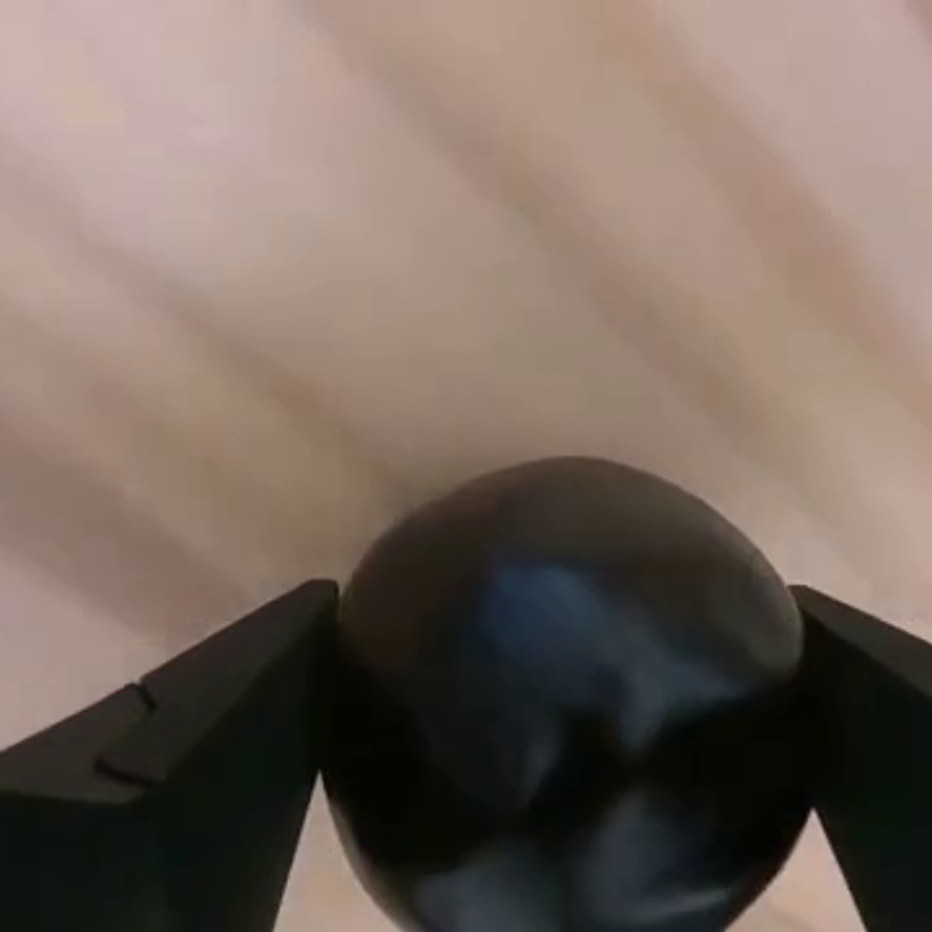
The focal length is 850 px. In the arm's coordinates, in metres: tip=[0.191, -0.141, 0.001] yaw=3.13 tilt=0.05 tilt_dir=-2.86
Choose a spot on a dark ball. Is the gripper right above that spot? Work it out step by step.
Dark ball: pixel (560, 687)
Spot straight below the gripper: (571, 615)
Offset right in the picture ≈ -0.005 m
Offset up in the picture ≈ 0.007 m (as if seen from straight overhead; perspective puts the point's pixel below the landing spot)
Picture right, in the arm's axes = (cos(yaw), sin(yaw)) = (cos(3.13), sin(3.13)) = (-1.000, 0.012)
Picture up, in the arm's axes = (-sin(yaw), cos(yaw)) = (-0.012, -1.000)
Move = offset right × picture right + offset up × picture up = -0.005 × (-1.000, 0.012) + 0.007 × (-0.012, -1.000) = (0.005, -0.007) m
Target = tip + move = (0.191, -0.141) + (0.005, -0.007) = (0.196, -0.148) m
Length of the move = √(0.005² + (-0.007)²) = 0.009 m
Lined up (within 0.02 m)? 0.009 < 0.02, so yes
